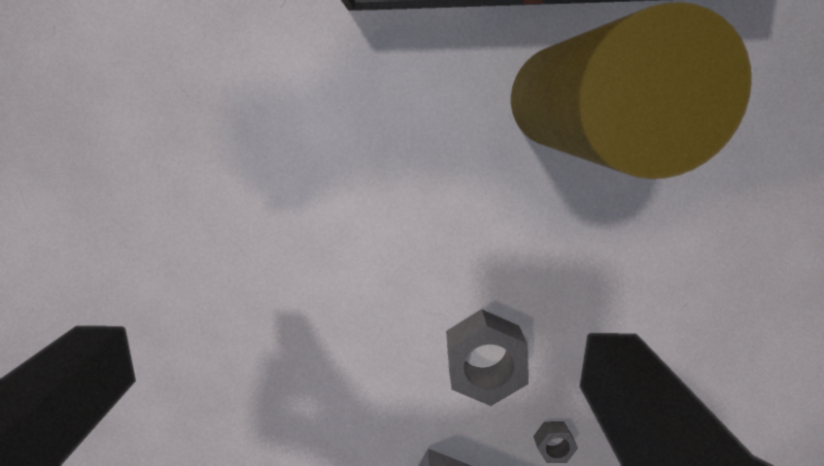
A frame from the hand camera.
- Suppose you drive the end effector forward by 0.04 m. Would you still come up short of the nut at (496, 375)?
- yep
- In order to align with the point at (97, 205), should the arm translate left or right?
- Pretty sure it's left.
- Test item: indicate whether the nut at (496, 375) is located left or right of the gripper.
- Right for the nut at (496, 375).
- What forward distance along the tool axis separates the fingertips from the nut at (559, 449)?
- Roughly 0.063 m ahead of the tips.
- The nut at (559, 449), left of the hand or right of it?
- My answer: right.
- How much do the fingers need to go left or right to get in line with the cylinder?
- Looks like 0.051 m right.
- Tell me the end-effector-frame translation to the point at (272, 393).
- Estimate: 0.041 m left, 0.060 m down and 0.068 m forward.
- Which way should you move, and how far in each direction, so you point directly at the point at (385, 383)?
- Jog 0.001 m right and 0.056 m down.
